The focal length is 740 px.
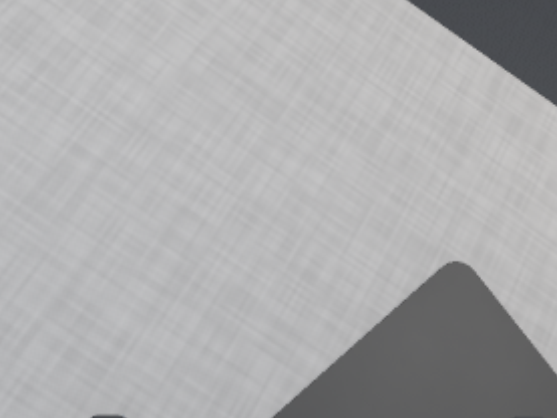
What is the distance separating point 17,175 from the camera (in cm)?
39.8

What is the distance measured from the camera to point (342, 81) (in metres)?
0.480

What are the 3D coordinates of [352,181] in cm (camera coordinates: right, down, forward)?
(4.6, -1.7, 46.0)

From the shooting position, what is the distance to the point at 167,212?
0.418 metres

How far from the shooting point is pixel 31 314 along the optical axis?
379 mm

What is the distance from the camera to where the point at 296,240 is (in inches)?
17.21

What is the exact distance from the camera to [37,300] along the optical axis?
38.2 cm

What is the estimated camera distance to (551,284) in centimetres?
48.3

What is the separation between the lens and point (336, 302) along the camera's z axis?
0.434 m

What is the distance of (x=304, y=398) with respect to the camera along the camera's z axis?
1.343 feet
